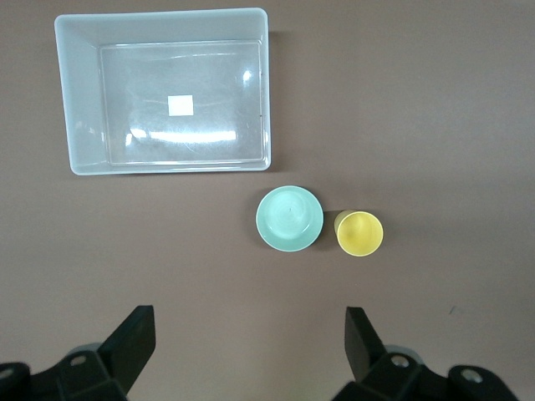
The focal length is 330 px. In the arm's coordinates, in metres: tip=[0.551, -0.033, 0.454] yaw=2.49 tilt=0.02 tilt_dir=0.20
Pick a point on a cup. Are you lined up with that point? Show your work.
Cup: pixel (357, 229)
Where the gripper would land: (268, 211)
Error right in the picture ≈ 0.159 m
Error up in the picture ≈ -0.029 m
Picture right, in the arm's axes = (cos(yaw), sin(yaw)) = (cos(2.49), sin(2.49)) = (-0.795, 0.606)
Picture up, in the arm's axes = (-sin(yaw), cos(yaw)) = (-0.606, -0.795)
Move = error right × picture right + error up × picture up = 0.159 × (-0.795, 0.606) + (-0.029) × (-0.606, -0.795) = (-0.109, 0.119) m
New position = tip + move = (0.551, -0.033) + (-0.109, 0.119) = (0.442, 0.086) m
Length of the move = √((-0.109)² + 0.119²) = 0.161 m
Lined up (within 0.02 m)? 0.161 ≥ 0.02, so no
